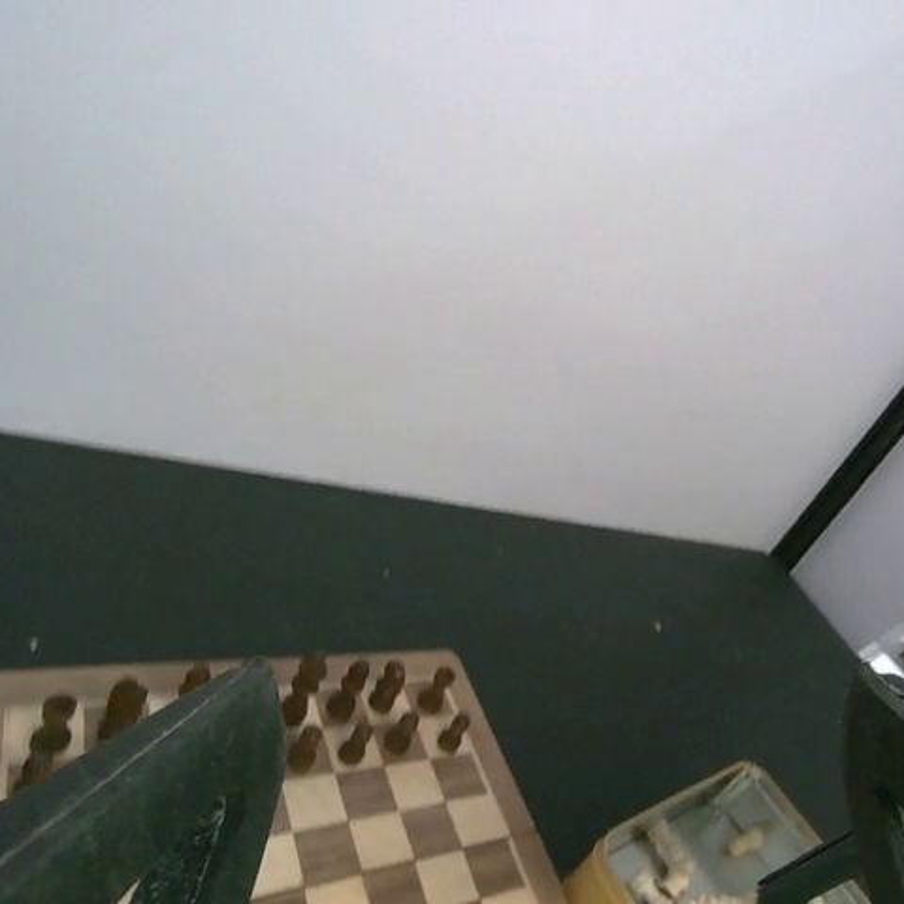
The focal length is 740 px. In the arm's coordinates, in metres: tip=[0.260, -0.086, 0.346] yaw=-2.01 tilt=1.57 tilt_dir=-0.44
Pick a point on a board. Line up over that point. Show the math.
Board: at (420, 827)
Spot straight below the gripper: below the picture
Gap right in the picture ≈ 0.060 m
Gap up in the picture ≈ 0.211 m
Picture right, in the arm's axes = (cos(yaw), sin(yaw)) = (cos(-2.01), sin(-2.01)) = (-0.425, -0.905)
Picture up, in the arm's axes = (-sin(yaw), cos(yaw)) = (0.905, -0.425)
Move = gap right × picture right + gap up × picture up = 0.060 × (-0.425, -0.905) + 0.211 × (0.905, -0.425) = (0.165, -0.144) m
Goal = tip + move = (0.260, -0.086) + (0.165, -0.144) = (0.425, -0.230) m
Distance to move = √(0.165² + (-0.144)²) = 0.219 m
Lined up before moving (within 0.02 m)? 0.219 ≥ 0.02, so no
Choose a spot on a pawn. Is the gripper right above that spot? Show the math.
Pawn: at (451, 739)
Spot straight below the gripper: below the picture
Gap right in the picture ≈ 0.065 m
Gap up in the picture ≈ 0.268 m
Picture right, in the arm's axes = (cos(yaw), sin(yaw)) = (cos(-2.01), sin(-2.01)) = (-0.425, -0.905)
Picture up, in the arm's axes = (-sin(yaw), cos(yaw)) = (0.905, -0.425)
Move = gap right × picture right + gap up × picture up = 0.065 × (-0.425, -0.905) + 0.268 × (0.905, -0.425) = (0.215, -0.173) m
Goal = tip + move = (0.260, -0.086) + (0.215, -0.173) = (0.475, -0.259) m
Distance to move = √(0.215² + (-0.173)²) = 0.276 m
Lined up (within 0.02 m)? 0.276 ≥ 0.02, so no
